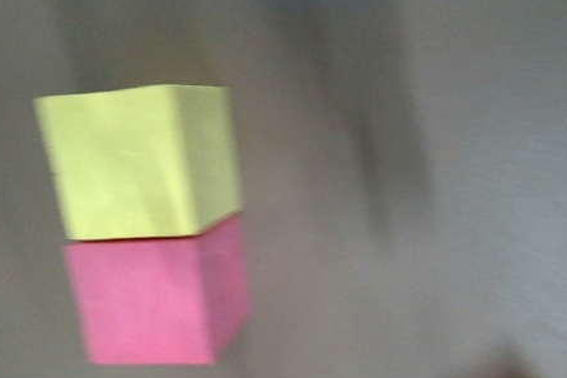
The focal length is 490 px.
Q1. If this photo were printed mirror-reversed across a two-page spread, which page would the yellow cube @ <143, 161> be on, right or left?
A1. Right.

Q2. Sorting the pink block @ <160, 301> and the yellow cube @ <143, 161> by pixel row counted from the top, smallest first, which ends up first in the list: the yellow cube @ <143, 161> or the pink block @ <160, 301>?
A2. The yellow cube.

